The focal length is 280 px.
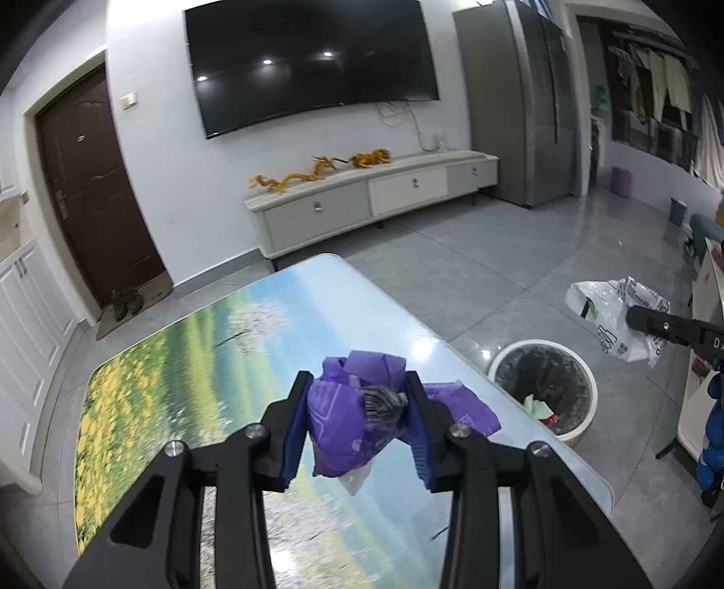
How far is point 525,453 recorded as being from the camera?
0.063 m

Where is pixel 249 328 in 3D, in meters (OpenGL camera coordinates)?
(-0.164, -0.035, -0.394)

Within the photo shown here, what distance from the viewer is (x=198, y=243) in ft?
4.685

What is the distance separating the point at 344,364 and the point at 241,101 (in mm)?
1567

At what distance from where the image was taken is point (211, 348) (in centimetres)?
37.1

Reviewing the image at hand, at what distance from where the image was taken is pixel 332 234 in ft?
4.909

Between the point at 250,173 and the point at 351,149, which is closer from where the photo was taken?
the point at 250,173

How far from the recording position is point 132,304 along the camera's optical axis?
1.466m

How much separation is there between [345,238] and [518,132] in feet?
5.022

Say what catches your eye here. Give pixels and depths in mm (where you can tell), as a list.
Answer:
- bin [543,390]: 503 mm
- crumpled purple plastic bag [349,422]: 85 mm
- grey fridge [521,104]: 1332 mm
- dark door [91,200]
- landscape-printed table [181,385]: 318 mm
- low TV cabinet [371,204]: 1515 mm

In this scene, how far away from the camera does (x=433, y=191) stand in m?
1.664

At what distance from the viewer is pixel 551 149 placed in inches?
61.16

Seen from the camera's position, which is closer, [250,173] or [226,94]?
[226,94]

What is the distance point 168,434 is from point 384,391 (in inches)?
12.47

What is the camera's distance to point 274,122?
4.150 ft

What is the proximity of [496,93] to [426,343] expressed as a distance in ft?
7.247

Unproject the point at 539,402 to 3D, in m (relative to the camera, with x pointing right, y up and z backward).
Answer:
(0.406, -0.218, -0.500)

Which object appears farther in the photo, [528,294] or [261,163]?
[261,163]
